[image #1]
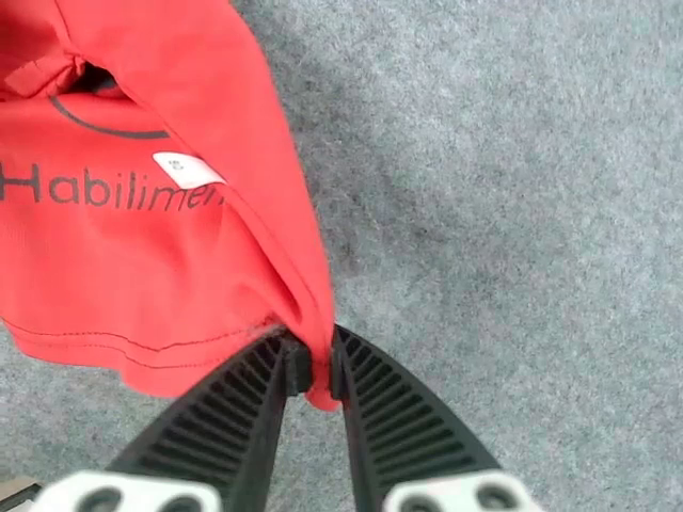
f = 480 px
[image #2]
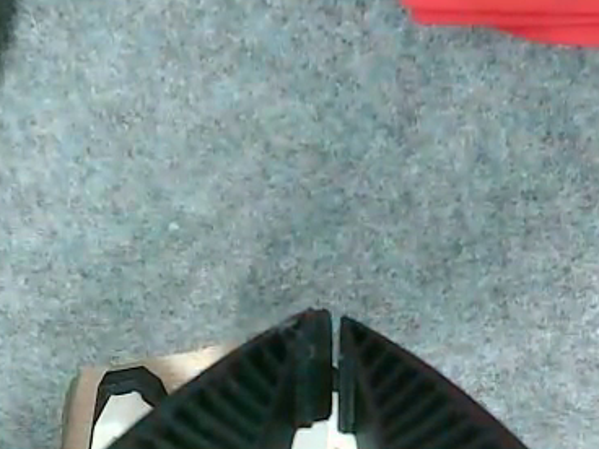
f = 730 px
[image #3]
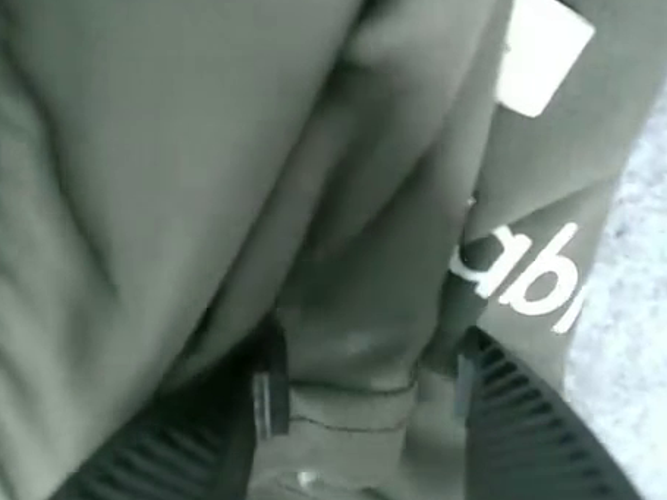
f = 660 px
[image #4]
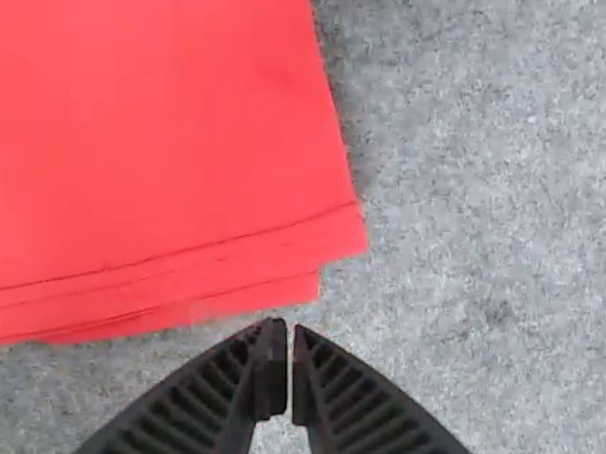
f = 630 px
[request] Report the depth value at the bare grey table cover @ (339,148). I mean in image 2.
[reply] 19.9 cm.
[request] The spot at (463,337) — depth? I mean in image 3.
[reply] 12.3 cm.
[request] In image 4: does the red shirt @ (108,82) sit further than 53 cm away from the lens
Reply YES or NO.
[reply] NO.
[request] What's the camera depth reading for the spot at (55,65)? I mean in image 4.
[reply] 23.2 cm.
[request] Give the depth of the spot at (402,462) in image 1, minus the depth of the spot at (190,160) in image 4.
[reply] -15.5 cm.
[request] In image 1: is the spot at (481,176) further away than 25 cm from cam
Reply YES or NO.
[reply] YES.
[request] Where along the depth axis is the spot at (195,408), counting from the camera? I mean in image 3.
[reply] 10.5 cm.
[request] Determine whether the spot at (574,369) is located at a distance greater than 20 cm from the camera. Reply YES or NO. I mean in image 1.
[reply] YES.
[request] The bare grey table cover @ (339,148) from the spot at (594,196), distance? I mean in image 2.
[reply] 7.1 cm.
